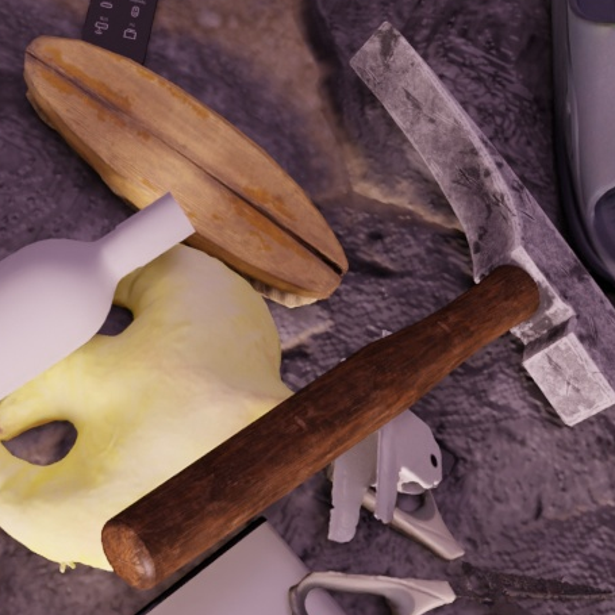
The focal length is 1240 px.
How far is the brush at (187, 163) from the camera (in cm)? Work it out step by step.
Edge pixels: (24, 55), (342, 277)
Actual span across the line of sight ≈ 19.5 cm
Span in pixels = √((342 - 24)² + (277 - 55)²) = 388 px
Distance = focal length · actual span / span in pixels = 1240 · 19.5 / 388 = 62.3 cm
